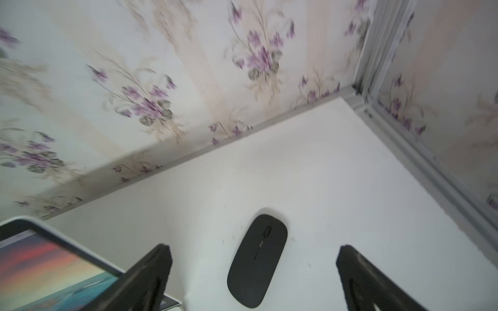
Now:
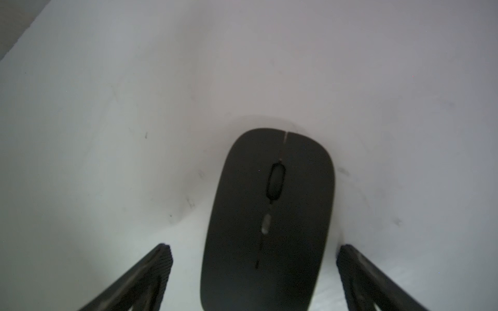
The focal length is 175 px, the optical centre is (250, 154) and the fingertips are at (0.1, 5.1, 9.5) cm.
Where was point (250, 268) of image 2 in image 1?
[251, 262]
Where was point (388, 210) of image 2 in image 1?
[306, 259]
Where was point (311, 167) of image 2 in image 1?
[280, 231]
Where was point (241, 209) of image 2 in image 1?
[254, 239]
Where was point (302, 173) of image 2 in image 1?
[276, 232]
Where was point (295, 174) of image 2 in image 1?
[274, 231]
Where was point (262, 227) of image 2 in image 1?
[259, 245]
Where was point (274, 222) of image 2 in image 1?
[263, 246]
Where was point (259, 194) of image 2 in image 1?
[260, 234]
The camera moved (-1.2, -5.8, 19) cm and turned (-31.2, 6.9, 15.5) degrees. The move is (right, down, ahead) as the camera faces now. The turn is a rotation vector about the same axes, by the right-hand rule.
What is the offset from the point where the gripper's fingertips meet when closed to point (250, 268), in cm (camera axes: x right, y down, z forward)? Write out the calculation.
Match in image 1: (251, 262)
Lens distortion: small, but non-square pixels can throw off triangulation
Depth ≈ 8.5 cm
Right of the camera ≈ 0.0 cm
Down from the camera ≈ 5.2 cm
From the fingertips = (right, down, depth) - fingertips = (0.0, 5.2, 8.5) - (0.1, 5.1, 9.5) = (-0.1, 0.1, -1.0) cm
If I closed now, would that point be between the fingertips? yes
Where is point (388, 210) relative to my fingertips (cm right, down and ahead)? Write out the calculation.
Match in image 1: (306, 259)
Lens distortion: small
Corrected for the turn = (306, 259) rotated by (31.2, -6.9, -15.5) degrees = (288, 140)
Disparity in x = 288 - 388 = -100 px
Pixels from centre = 288 - 250 = 38 px
Depth = (focal length × move right - pixels from centre × move ahead) / disparity = (175 × (-1.2) - 38 × 19) / (-100) = (-210 - 722) / (-100) = -932 / (-100) = 9.3 cm
Right of the camera ≈ 7.4 cm
Down from the camera ≈ 2.8 cm
From the fingertips = (right, down, depth) - fingertips = (7.4, 2.8, 9.3) - (0.1, 5.1, 9.5) = (7.3, -2.3, -0.2) cm
If I closed now, would that point be between the fingertips? no
